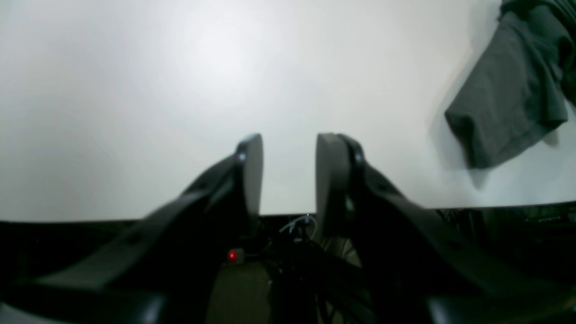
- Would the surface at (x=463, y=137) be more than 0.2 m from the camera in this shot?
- Yes.
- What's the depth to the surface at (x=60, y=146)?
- 0.165 m.
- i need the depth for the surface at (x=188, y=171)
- 0.182 m.
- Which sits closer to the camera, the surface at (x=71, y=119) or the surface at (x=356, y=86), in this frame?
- The surface at (x=71, y=119).
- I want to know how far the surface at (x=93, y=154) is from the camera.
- 0.169 m.
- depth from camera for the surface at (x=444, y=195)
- 0.231 m.
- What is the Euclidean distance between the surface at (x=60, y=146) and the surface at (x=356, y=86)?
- 0.234 m.
